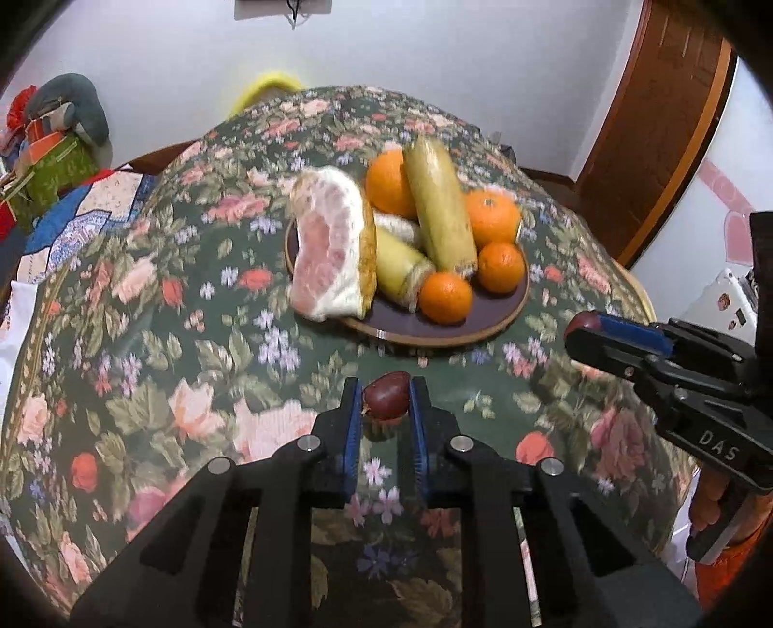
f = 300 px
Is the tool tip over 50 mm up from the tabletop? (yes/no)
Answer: No
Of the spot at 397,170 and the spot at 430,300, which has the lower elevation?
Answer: The spot at 430,300
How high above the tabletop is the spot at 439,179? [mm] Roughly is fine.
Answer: 64 mm
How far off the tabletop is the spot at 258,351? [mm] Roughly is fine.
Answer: 0 mm
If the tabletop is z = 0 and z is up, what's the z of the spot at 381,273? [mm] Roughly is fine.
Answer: 21 mm
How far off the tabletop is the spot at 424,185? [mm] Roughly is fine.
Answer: 58 mm
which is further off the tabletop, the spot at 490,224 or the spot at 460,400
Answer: The spot at 490,224
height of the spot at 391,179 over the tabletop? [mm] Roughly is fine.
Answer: 43 mm
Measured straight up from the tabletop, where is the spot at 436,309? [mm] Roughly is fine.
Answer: 17 mm
